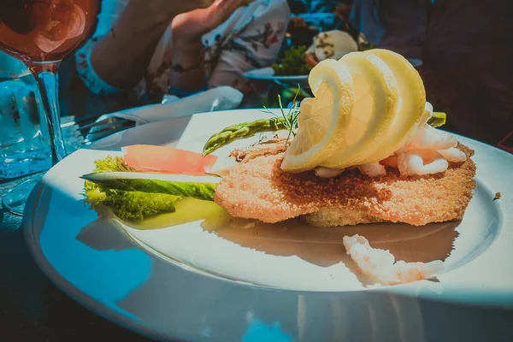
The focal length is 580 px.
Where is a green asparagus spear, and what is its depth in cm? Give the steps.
Position in the image: (273, 126)
Edges: (206, 142), (445, 114)
Span in the image = sqrt((445 - 206)**2 + (142 - 114)**2) = 241 px
Real span ~ 18.9 cm
Depth = focal length * real span / span in the image = 580 * 18.9 / 241 = 45.5 cm
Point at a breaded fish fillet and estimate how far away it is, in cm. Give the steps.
Position in the image: (344, 196)
Edges: (216, 193), (470, 196)
Span in the image = sqrt((470 - 216)**2 + (196 - 193)**2) = 254 px
Real span ~ 15.0 cm
Depth = focal length * real span / span in the image = 580 * 15.0 / 254 = 34.3 cm
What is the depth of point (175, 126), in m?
0.487
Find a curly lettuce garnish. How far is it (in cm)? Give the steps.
Position in the image: (126, 197)
Edges: (85, 180), (173, 211)
Span in the image = sqrt((173 - 85)**2 + (211 - 180)**2) = 93 px
Real span ~ 5.6 cm
Depth = focal length * real span / span in the image = 580 * 5.6 / 93 = 34.9 cm
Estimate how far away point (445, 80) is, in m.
0.753
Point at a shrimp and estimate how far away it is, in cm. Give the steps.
Position in the image: (387, 263)
Edges: (345, 250), (432, 276)
Span in the image = sqrt((432 - 345)**2 + (276 - 250)**2) = 91 px
Real span ~ 4.5 cm
Depth = focal length * real span / span in the image = 580 * 4.5 / 91 = 28.7 cm
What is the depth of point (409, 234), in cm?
33.7
